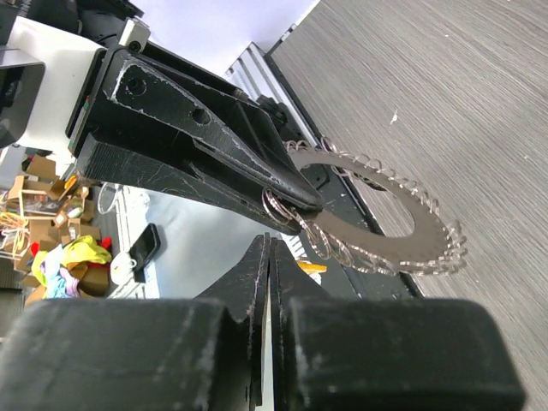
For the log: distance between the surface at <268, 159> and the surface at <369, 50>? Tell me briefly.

I'd say 425 mm.

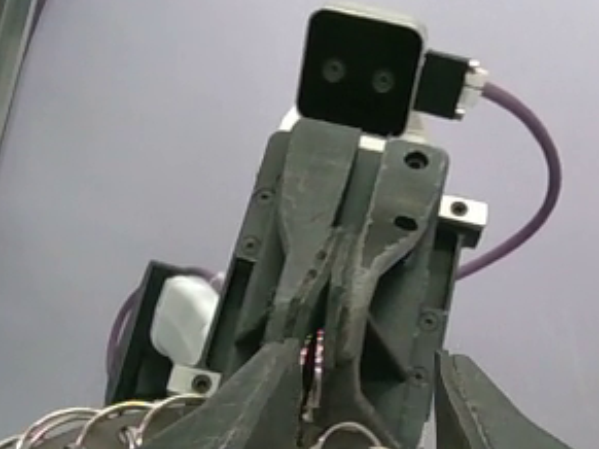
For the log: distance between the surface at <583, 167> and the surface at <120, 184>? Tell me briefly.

I'd say 424 mm.

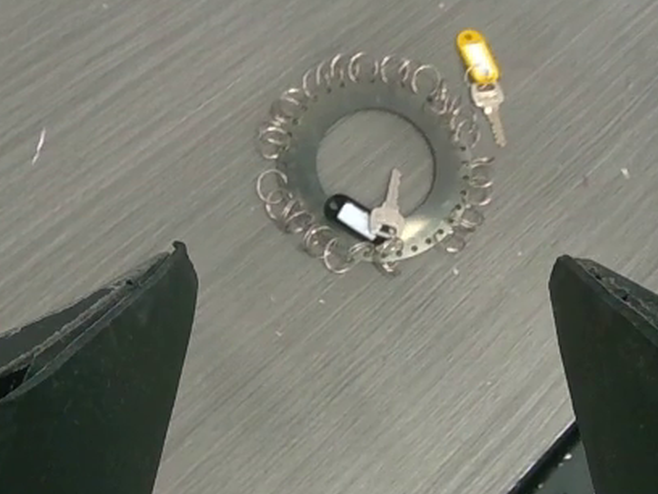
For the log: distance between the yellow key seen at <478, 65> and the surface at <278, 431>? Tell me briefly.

I'd say 296 mm.

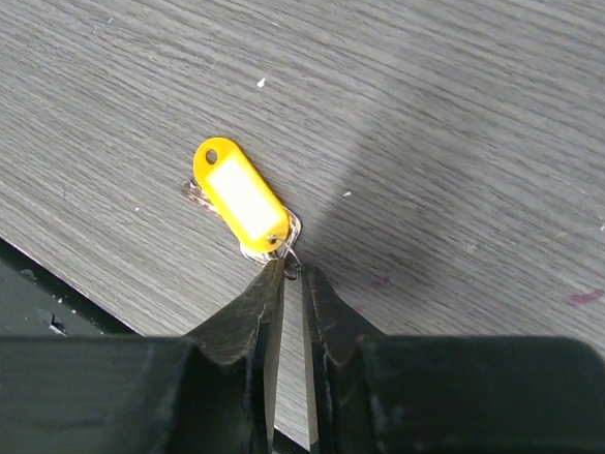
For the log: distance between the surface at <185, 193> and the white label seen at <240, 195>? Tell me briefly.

I'd say 28 mm.

